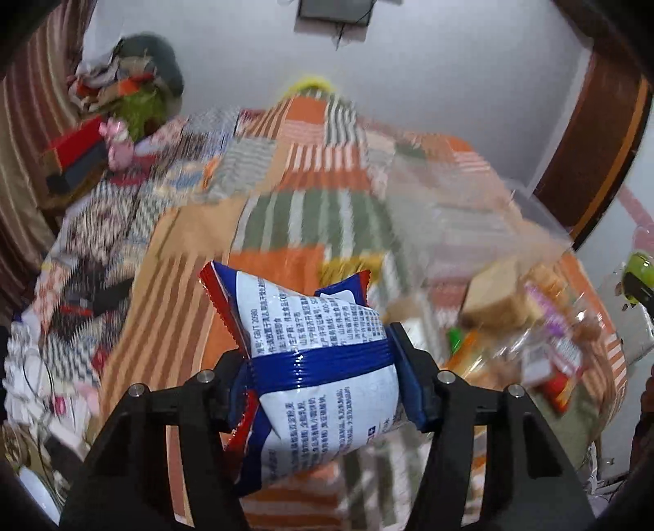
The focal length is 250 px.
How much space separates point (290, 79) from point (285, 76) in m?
0.036

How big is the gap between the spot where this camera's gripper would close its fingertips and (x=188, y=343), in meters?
0.154

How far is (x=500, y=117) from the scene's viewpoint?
1.331m

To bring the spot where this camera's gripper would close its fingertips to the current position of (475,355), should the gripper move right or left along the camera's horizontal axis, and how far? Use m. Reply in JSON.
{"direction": "right", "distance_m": 0.108}

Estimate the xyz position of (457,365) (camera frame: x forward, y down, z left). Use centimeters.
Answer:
(15.3, 7.3, -9.3)

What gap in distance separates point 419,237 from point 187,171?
656 mm

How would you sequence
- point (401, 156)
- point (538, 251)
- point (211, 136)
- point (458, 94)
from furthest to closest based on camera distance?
point (458, 94), point (211, 136), point (401, 156), point (538, 251)

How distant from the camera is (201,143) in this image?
2.546ft

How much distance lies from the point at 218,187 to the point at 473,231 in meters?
0.436

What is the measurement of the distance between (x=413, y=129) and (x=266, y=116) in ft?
4.163

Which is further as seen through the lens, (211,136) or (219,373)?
(211,136)

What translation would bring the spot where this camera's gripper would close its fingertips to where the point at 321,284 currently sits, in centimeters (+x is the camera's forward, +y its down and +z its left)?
(12.0, -1.4, 0.6)

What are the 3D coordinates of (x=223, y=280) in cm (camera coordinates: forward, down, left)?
(8.6, 0.6, 3.8)

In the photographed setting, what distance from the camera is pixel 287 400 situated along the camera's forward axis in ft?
0.230

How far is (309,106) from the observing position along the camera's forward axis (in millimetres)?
670

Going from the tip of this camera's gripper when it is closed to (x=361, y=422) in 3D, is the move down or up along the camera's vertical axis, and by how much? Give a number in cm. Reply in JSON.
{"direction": "down", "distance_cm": 2.2}

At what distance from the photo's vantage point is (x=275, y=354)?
0.076 m

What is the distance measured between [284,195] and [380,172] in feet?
0.824

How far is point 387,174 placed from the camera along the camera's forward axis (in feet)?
1.637

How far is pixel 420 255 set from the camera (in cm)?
28.4

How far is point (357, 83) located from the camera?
124.6 cm

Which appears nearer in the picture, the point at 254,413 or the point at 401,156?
the point at 254,413

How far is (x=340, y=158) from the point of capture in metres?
0.555

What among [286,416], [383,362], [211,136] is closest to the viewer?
[286,416]

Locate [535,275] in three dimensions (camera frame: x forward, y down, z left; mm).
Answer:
(231, 14, -255)

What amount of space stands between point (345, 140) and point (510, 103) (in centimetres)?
172.6

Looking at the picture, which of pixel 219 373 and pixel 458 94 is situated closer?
pixel 219 373
